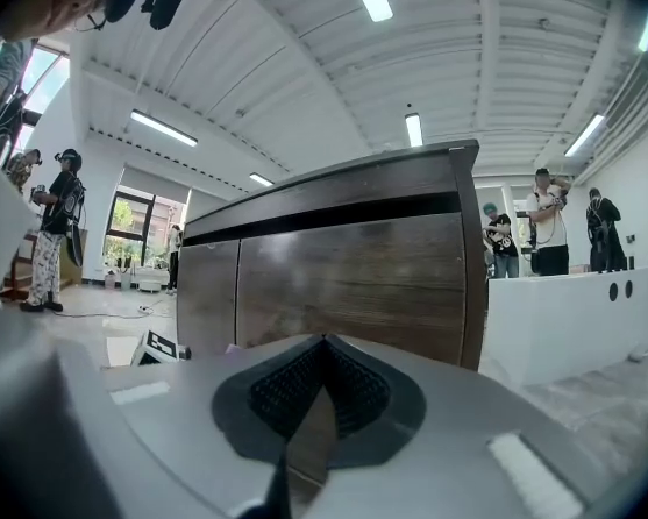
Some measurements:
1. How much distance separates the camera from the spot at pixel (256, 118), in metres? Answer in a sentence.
Measured from the camera, the spot at pixel (256, 118) is 2.19 metres away.
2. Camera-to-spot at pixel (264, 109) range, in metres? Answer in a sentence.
Seen from the camera, the spot at pixel (264, 109) lies at a depth of 2.04 metres.
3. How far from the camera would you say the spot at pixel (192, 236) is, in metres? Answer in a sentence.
The estimated depth of the spot at pixel (192, 236) from the camera is 0.48 metres.
